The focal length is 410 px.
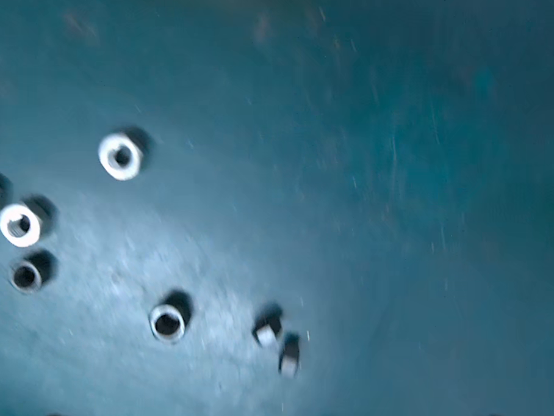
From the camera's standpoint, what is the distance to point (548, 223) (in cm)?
27.4

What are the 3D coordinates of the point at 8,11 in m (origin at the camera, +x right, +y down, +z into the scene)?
(-0.165, -0.111, 0.245)

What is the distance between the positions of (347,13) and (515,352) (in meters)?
0.236

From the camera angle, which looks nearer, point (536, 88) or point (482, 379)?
point (536, 88)

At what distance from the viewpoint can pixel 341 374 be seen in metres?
0.284

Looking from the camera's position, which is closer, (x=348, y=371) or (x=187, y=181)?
(x=187, y=181)

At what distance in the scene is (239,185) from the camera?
0.866 ft

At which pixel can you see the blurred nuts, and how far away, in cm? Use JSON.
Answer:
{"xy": [121, 156], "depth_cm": 26.0}

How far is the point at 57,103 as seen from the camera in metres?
0.254

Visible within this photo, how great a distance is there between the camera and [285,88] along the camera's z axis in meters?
0.257

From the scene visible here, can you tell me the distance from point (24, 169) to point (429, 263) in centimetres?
27.0

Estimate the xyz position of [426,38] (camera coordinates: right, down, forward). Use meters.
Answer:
(0.091, -0.097, 0.255)

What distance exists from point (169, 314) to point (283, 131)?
13.6cm

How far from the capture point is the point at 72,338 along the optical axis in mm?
275

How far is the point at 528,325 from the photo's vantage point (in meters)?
0.283

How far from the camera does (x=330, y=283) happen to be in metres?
0.275

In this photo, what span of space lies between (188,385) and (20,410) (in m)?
0.121
